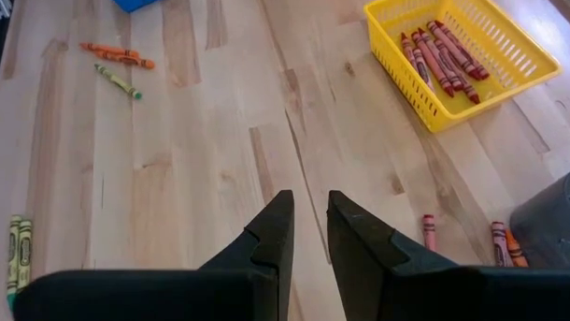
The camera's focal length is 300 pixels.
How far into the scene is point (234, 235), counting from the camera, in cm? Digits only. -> 28.7
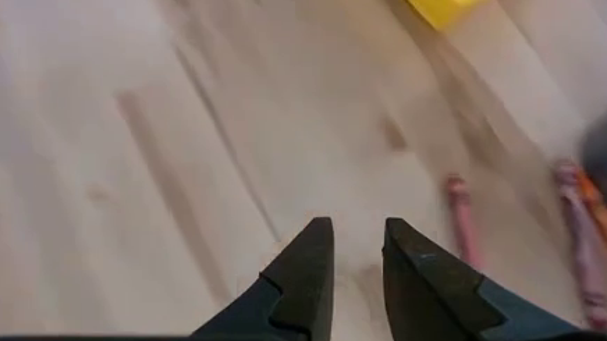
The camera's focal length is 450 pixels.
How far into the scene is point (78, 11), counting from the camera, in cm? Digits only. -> 28.0
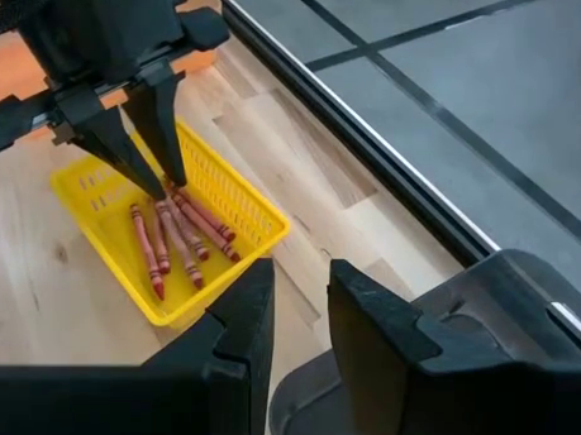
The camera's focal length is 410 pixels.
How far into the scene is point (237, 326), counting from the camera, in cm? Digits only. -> 6.9
